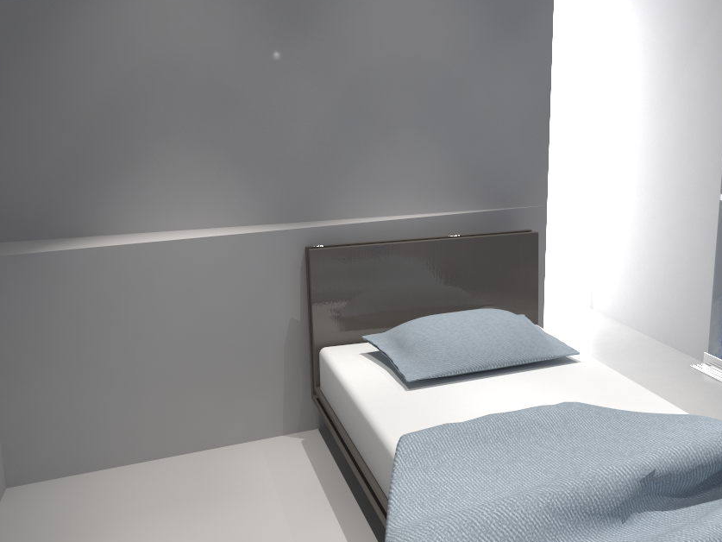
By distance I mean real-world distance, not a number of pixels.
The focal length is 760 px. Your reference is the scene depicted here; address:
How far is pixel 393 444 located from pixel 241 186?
138cm

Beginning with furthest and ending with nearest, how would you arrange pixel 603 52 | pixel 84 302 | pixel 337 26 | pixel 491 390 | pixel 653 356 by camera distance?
1. pixel 603 52
2. pixel 653 356
3. pixel 337 26
4. pixel 84 302
5. pixel 491 390

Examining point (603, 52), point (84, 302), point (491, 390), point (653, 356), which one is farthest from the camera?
point (603, 52)

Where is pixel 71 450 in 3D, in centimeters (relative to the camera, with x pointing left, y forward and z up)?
(113, 298, -70)

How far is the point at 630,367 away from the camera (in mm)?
4042

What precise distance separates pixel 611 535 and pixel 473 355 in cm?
108

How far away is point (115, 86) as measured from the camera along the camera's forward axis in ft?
9.70

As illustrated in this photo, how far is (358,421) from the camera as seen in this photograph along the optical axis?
2.60 m

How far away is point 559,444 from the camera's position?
86.7 inches

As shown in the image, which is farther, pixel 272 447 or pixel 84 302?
pixel 272 447

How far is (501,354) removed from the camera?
9.25 feet

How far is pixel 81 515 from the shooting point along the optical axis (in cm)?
272

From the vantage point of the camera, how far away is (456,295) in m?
3.31

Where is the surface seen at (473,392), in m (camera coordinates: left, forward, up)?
(-0.39, 2.66, -0.42)

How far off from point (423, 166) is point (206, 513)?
1.70m

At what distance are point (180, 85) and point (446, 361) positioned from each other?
4.93 feet

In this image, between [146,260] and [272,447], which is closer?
[146,260]

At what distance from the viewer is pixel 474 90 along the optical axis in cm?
337

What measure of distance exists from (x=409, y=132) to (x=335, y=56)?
0.46 m

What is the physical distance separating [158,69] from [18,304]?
1045mm

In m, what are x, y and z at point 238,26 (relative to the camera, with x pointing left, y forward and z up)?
(0.49, 3.04, 0.98)

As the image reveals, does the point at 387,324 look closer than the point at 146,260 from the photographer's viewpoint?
No

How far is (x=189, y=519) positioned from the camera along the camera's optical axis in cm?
269
